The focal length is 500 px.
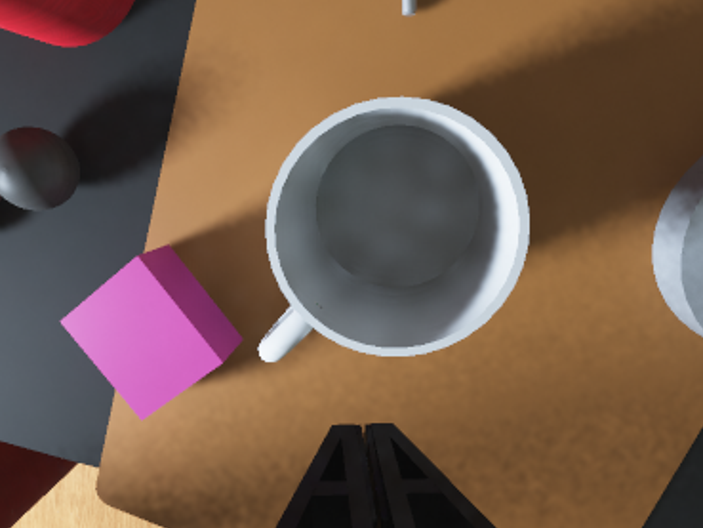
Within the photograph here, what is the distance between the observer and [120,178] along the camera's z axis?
0.831ft

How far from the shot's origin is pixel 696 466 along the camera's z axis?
0.26 meters

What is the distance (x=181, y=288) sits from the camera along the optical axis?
241 millimetres

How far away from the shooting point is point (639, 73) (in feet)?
0.74

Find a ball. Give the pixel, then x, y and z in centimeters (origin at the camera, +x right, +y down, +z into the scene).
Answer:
(33, 168), at (-14.7, -4.3, 21.9)

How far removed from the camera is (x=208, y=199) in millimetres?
250

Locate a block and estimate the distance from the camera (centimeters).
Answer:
(153, 330), 23.2 centimeters

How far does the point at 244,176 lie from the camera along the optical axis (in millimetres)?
246

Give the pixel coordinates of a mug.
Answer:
[395, 229]

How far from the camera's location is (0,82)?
0.25m

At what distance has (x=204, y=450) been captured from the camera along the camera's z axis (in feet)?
0.92
